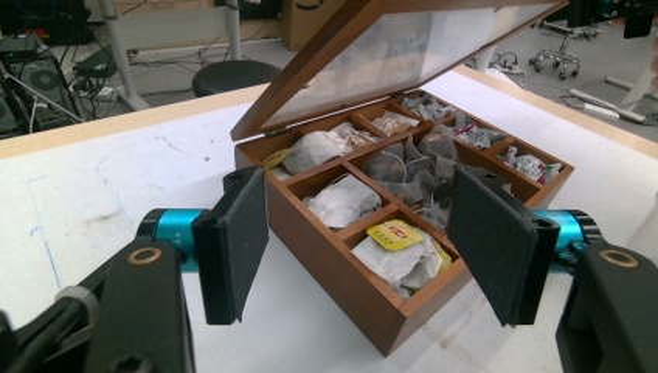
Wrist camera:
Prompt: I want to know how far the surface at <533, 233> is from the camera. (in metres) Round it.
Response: 0.07

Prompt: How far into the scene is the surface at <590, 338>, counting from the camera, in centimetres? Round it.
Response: 7

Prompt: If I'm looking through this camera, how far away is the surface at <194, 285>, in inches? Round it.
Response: 9

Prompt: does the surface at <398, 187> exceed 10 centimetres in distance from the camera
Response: Yes.

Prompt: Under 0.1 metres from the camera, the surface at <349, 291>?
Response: No.

